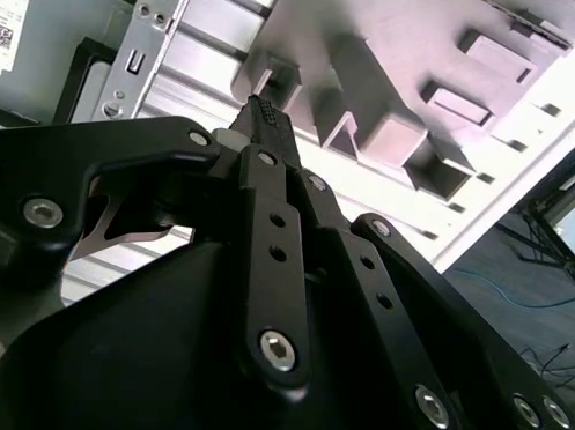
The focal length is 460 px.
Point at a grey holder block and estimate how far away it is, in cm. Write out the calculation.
Location: (506, 62)
Edge pixels: (463, 38), (530, 77)
Size in the image = sqrt((530 - 463)^2 + (77 - 38)^2) = 78 px
Physical size: about 6.2 cm
Distance = focal length * physical size / size in the image = 460 * 6.2 / 78 = 36.6 cm
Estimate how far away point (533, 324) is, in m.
1.768
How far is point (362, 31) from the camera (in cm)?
35.0
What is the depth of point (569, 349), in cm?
185.3
